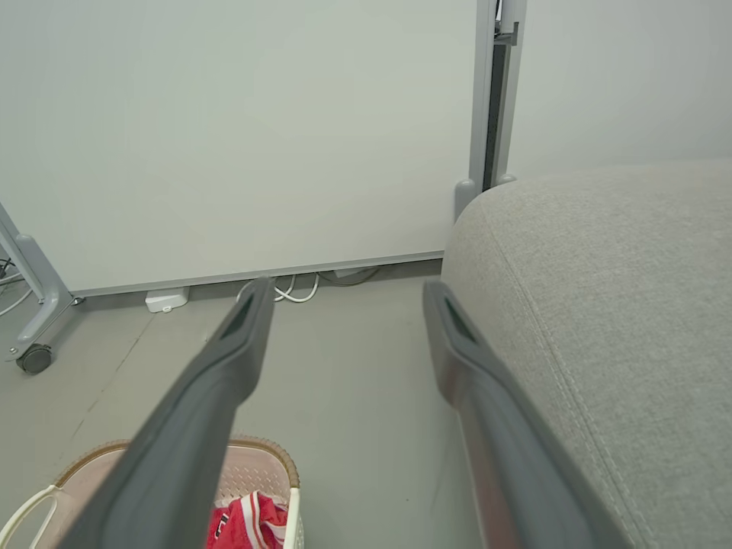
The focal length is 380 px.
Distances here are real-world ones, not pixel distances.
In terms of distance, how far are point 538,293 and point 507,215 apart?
13.2 centimetres

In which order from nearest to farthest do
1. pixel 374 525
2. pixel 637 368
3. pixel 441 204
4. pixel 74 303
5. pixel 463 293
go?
pixel 637 368 → pixel 463 293 → pixel 374 525 → pixel 441 204 → pixel 74 303

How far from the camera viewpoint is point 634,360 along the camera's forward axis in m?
0.226

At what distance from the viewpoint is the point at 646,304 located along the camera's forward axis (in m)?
0.254

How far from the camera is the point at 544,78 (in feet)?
2.100

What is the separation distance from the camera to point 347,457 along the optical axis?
0.554 metres

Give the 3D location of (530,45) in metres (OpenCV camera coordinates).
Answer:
(0.270, -0.378, 0.608)

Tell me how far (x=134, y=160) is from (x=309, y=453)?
2.020ft

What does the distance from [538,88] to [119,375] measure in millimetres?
962

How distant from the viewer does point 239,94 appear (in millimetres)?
626

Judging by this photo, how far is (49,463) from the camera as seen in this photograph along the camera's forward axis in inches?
22.76

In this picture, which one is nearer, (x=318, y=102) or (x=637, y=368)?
(x=637, y=368)

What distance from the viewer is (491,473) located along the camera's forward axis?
62 millimetres

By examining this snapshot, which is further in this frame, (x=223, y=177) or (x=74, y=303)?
(x=74, y=303)

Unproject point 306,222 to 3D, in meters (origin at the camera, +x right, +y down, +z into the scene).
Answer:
(-0.128, -0.110, 0.777)

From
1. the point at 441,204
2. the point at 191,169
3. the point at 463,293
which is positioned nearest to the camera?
the point at 463,293

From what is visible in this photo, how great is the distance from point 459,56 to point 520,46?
0.100m

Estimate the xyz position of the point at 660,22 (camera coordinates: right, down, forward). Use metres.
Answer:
(0.481, -0.411, 0.591)

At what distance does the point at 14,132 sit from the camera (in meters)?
0.634

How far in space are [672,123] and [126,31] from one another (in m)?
0.973

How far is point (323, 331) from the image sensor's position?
2.545 ft

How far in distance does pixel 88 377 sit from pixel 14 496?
0.235m

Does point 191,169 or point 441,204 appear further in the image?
point 441,204
